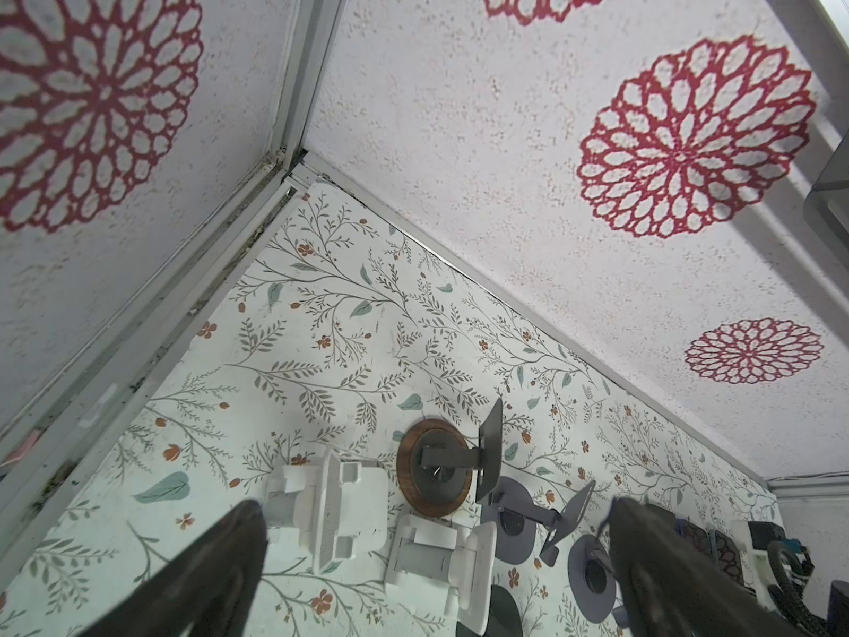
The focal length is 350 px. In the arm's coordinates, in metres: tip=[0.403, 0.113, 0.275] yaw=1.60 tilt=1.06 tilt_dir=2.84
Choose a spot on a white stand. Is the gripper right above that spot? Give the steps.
White stand: at (441, 558)
Going straight down, the gripper lands at: (306, 525)
Error right in the image ~ 0.116 m
Error up in the image ~ -0.022 m
Image right, in the arm's axes = (cos(yaw), sin(yaw)) = (cos(1.60), sin(1.60)) = (-0.029, 1.000)
Image up, in the arm's axes = (-sin(yaw), cos(yaw)) = (-1.000, -0.029)
Move = error right * image right + error up * image up = 0.116 * (-0.029, 1.000) + (-0.022) * (-1.000, -0.029) = (0.019, 0.117) m
Goal = tip + move = (0.403, 0.113) + (0.019, 0.117) = (0.422, 0.230) m
Length of the move = sqrt(0.019**2 + 0.117**2) = 0.119 m
Lined up (within 0.02 m)? 0.119 >= 0.02, so no
